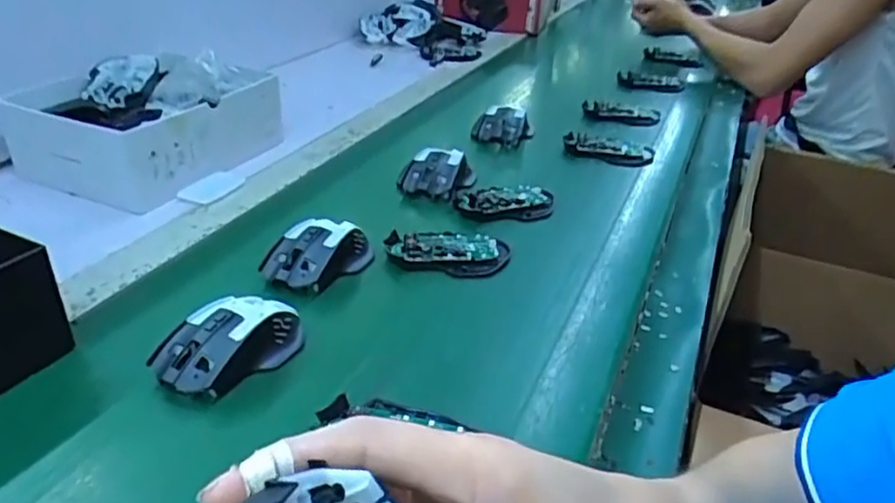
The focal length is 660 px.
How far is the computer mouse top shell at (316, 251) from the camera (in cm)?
59.8
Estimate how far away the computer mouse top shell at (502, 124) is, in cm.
89.0
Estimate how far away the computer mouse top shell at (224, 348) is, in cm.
48.5
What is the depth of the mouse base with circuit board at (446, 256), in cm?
62.7
